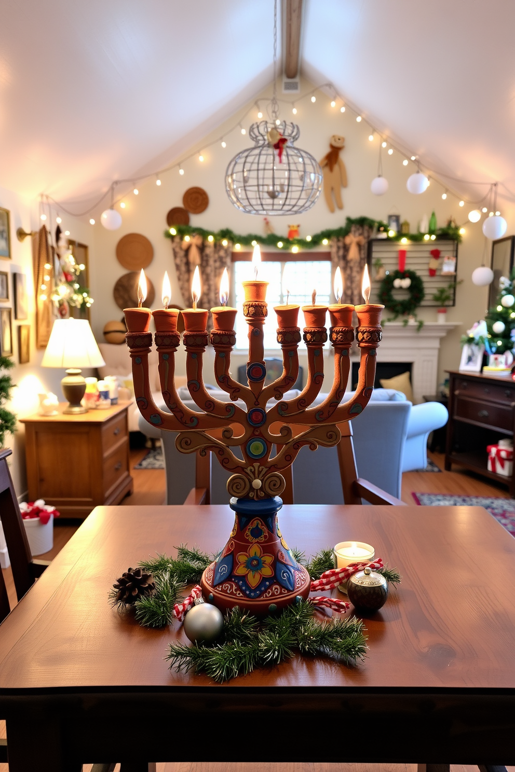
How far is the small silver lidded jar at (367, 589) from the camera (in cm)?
95.9
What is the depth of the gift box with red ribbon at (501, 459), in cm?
436.7
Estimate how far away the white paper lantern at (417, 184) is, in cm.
477.0
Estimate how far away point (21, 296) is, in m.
4.062
